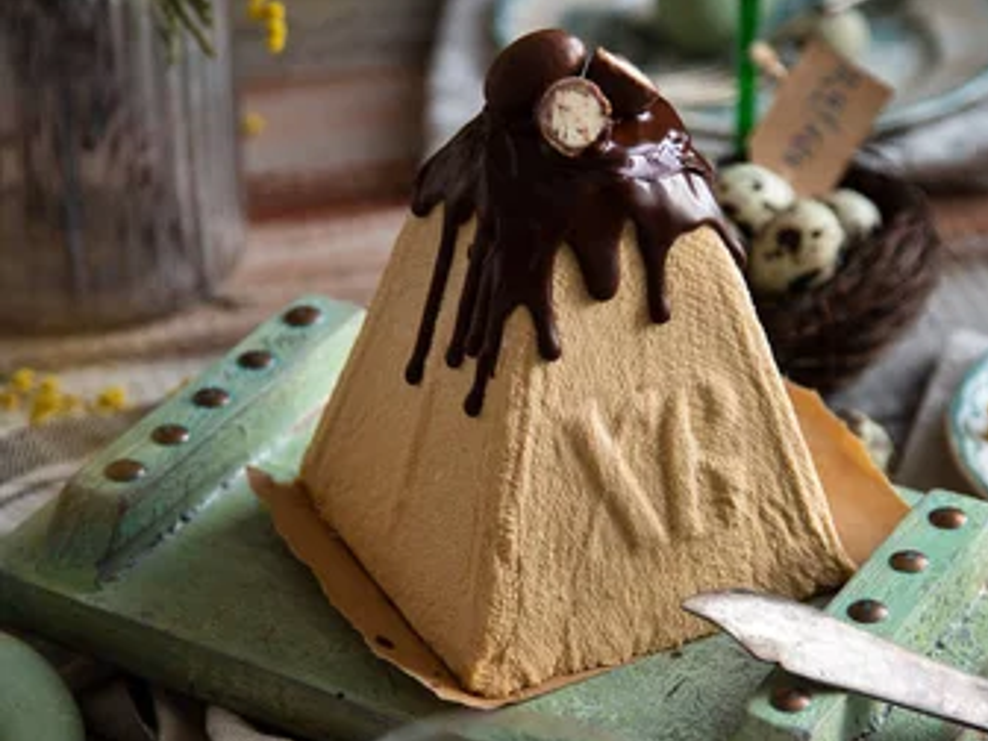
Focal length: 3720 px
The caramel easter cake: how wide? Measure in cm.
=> 12.6 centimetres.
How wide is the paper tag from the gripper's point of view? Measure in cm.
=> 4.1 centimetres.
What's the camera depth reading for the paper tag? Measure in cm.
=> 113.6 centimetres.
